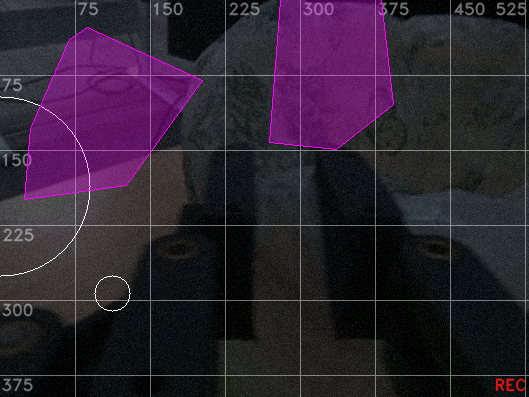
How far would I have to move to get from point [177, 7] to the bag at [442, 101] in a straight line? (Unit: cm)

205.8 cm

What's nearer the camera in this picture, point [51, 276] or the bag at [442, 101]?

the bag at [442, 101]

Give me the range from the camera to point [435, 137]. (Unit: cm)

27.9 cm

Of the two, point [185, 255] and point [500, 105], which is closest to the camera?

point [185, 255]

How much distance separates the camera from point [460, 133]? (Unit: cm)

27.8 cm

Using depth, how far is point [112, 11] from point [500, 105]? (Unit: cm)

197.3 cm

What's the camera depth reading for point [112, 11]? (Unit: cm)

191.9 cm

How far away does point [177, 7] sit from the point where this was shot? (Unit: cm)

209.0 cm

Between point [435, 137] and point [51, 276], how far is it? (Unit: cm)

35.2 cm

